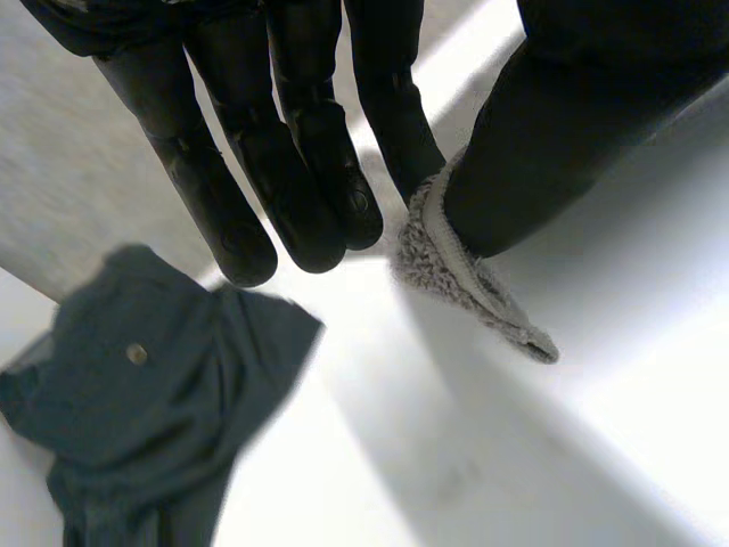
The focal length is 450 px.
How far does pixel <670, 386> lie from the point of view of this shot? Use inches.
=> 7.5 in.
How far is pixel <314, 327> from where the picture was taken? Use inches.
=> 15.0 in.
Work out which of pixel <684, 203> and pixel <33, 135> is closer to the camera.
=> Pixel <684, 203>.
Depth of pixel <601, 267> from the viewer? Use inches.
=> 9.7 in.
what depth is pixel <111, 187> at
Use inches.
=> 24.4 in.
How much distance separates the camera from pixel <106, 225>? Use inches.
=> 24.9 in.
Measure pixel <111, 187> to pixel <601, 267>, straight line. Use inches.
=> 24.6 in.
